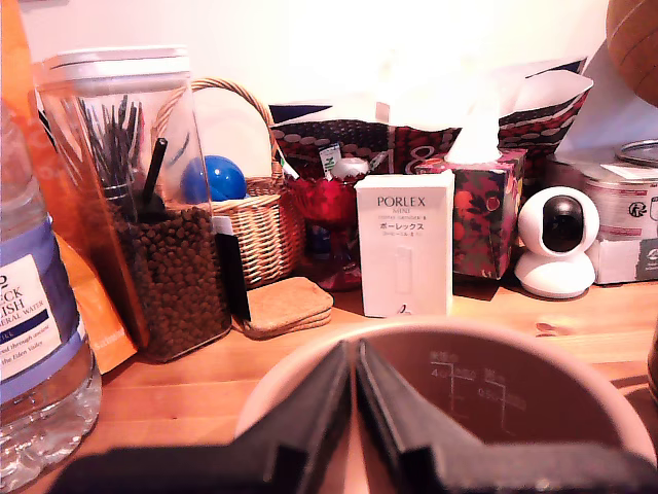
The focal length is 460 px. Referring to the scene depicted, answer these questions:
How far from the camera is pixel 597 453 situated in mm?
55

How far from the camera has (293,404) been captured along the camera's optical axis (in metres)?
0.093

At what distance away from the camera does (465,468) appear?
0.175 ft

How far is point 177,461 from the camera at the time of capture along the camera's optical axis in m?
0.056

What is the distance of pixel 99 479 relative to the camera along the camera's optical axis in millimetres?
54

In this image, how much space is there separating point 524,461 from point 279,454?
29mm

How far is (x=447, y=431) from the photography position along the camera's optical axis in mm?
82

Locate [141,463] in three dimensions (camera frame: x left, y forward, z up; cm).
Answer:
(2.3, 5.6, -2.6)

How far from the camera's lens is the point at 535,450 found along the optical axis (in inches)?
2.21

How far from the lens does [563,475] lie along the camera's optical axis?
0.052 m

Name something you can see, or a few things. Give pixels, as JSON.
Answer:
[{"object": "white box", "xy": [405, 244]}, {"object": "pale round bowl", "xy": [515, 387]}]

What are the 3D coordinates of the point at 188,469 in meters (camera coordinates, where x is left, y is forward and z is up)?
(0.017, 0.055, -0.026)
